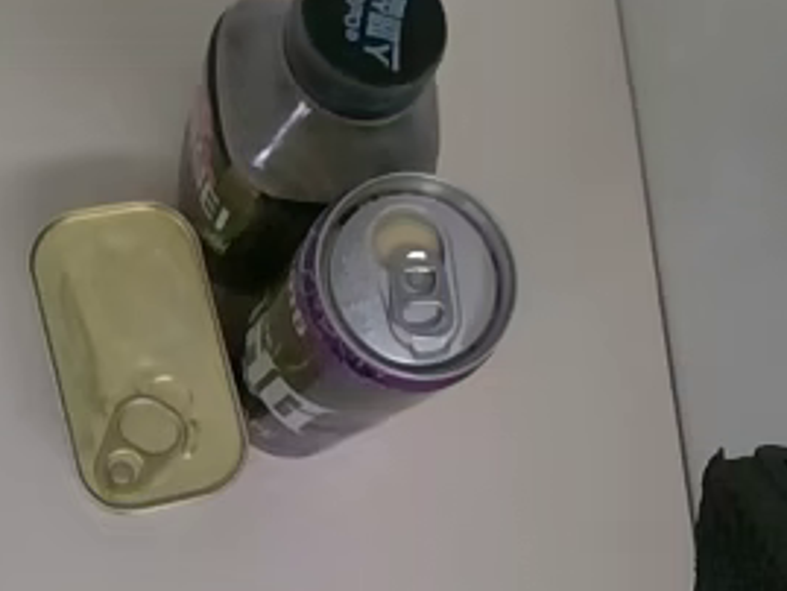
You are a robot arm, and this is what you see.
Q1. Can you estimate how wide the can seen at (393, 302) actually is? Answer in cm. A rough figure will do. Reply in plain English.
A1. The width of the can seen at (393, 302) is 5 cm.

